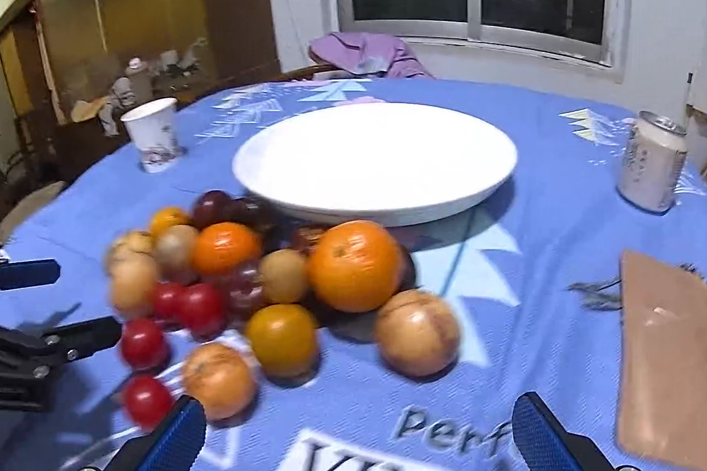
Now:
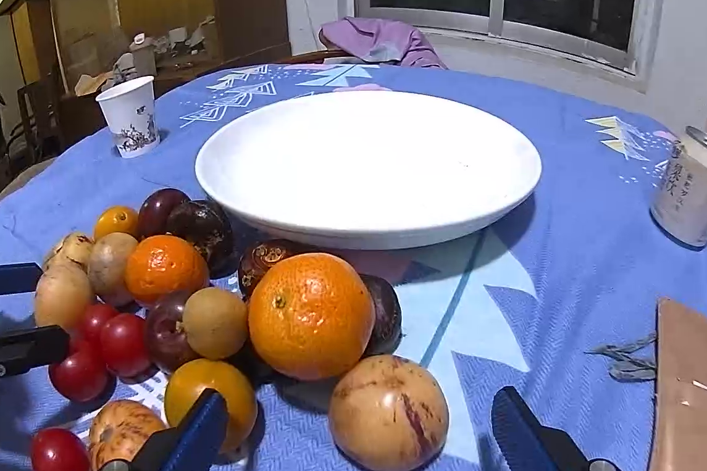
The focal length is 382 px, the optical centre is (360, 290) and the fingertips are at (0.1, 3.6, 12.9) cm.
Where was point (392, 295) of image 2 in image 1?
[409, 258]
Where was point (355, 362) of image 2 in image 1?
[391, 295]
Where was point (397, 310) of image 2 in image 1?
[415, 265]
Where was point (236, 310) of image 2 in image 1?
[300, 265]
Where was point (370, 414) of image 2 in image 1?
[407, 324]
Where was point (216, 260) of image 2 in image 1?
[266, 242]
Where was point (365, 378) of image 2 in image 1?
[400, 301]
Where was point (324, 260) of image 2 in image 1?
[365, 224]
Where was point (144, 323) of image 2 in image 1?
[218, 288]
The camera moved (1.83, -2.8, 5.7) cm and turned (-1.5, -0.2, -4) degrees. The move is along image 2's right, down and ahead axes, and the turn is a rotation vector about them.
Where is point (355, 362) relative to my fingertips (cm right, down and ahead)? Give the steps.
In image 1: (391, 295)
Lens distortion: small
With the camera's turn undone = (391, 295) rotated by (1.5, 0.2, 4) degrees = (392, 287)
Disparity in y = 287 - 362 = -75 px
Pixels from centre = 287 - 290 = -3 px
Depth = (focal length · move down - pixels from centre · move ahead) / disparity = (382 · (-2.8) - (-3) · 5.7) / (-75) = (-1069.6 - (-17.1)) / (-75) = -1052.5 / (-75) = 14.0 cm
Right of the camera = (x - centre x) · depth / focal length = (355 - 360) · 14.0 / 382 = -0.2 cm
Down from the camera = (y - centre y) · depth / focal length = (362 - 290) · 14.0 / 382 = 2.6 cm
Offset = (right, down, depth) - fingertips = (-0.2, 2.6, 14.0) - (0.1, 3.6, 12.9) = (-0.3, -1.0, 1.1) cm
If I closed now, would that point be between the fingertips? maybe
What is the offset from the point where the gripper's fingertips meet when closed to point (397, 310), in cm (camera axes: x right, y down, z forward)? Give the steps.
In image 1: (415, 265)
Lens distortion: small
With the camera's turn undone = (415, 265) rotated by (1.5, 0.2, 4) degrees = (418, 259)
Disparity in y = 259 - 310 = -51 px
Pixels from centre = 259 - 290 = -31 px
Depth = (focal length · move down - pixels from centre · move ahead) / disparity = (382 · (-2.8) - (-31) · 5.7) / (-51) = (-1069.6 - (-176.7)) / (-51) = -892.9 / (-51) = 17.5 cm
Right of the camera = (x - centre x) · depth / focal length = (397 - 360) · 17.5 / 382 = 1.7 cm
Down from the camera = (y - centre y) · depth / focal length = (310 - 290) · 17.5 / 382 = 0.9 cm
Offset = (right, down, depth) - fingertips = (1.7, 0.9, 17.5) - (0.1, 3.6, 12.9) = (1.6, -2.7, 4.6) cm
If I closed now, would that point be between the fingertips? no
